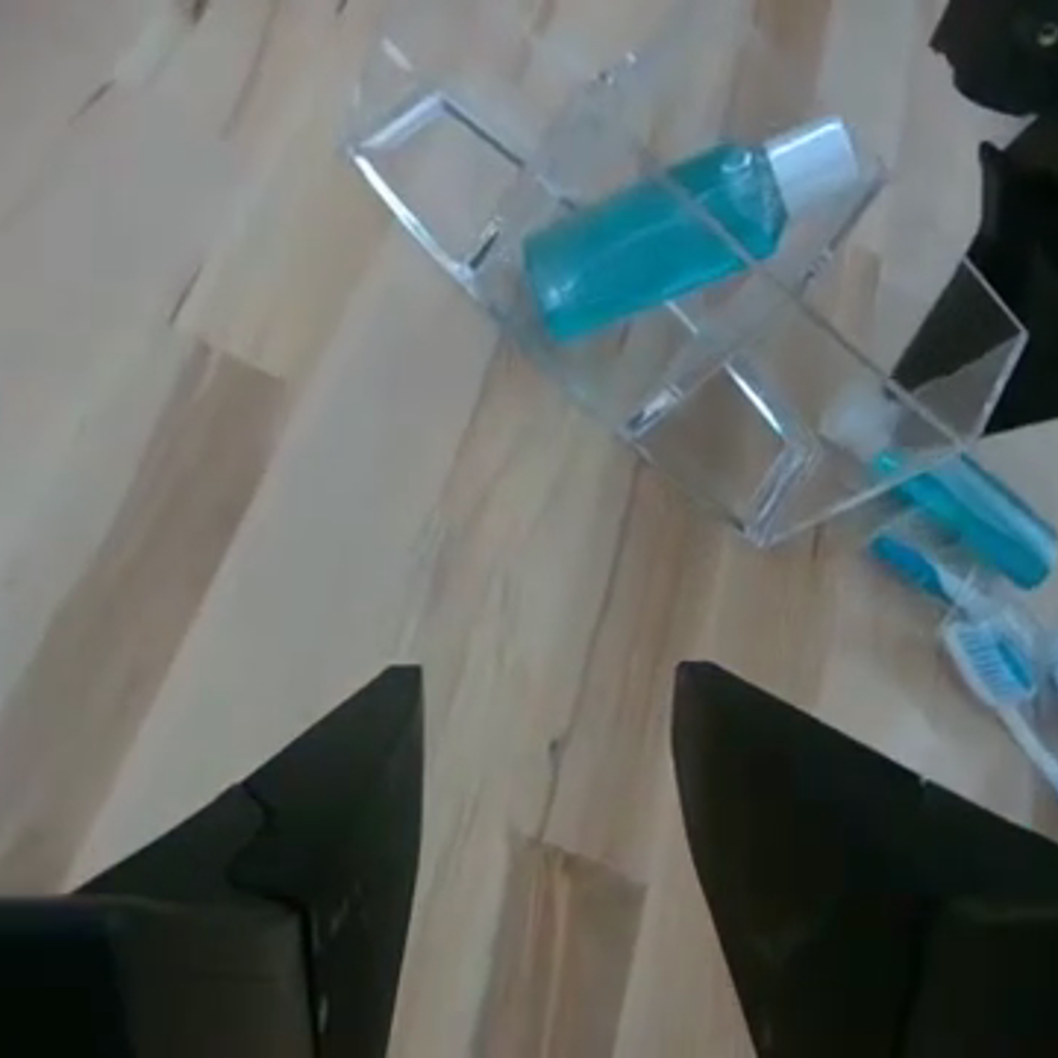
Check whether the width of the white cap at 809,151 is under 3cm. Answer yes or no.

yes

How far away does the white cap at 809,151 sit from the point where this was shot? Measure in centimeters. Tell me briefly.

Estimated at 23.2cm.

